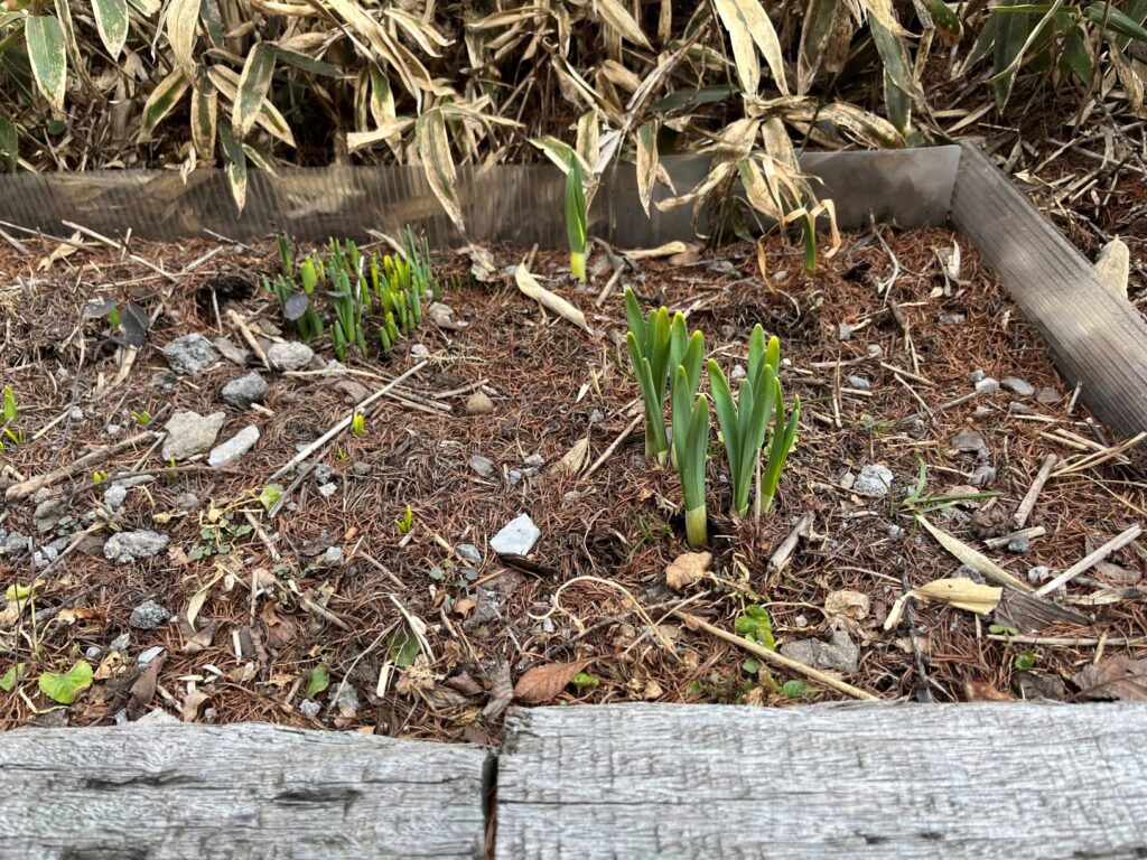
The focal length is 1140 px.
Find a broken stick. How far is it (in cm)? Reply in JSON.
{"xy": [1034, 492], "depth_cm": 88.2}
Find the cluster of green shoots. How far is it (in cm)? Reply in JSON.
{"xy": [691, 413], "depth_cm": 79.1}
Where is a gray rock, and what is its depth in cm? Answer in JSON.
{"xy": [826, 653], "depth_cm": 77.7}
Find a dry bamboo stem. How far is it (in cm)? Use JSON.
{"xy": [776, 657], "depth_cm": 76.8}
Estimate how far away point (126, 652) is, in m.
0.80
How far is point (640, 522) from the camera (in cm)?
86.4
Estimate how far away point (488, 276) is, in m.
1.16
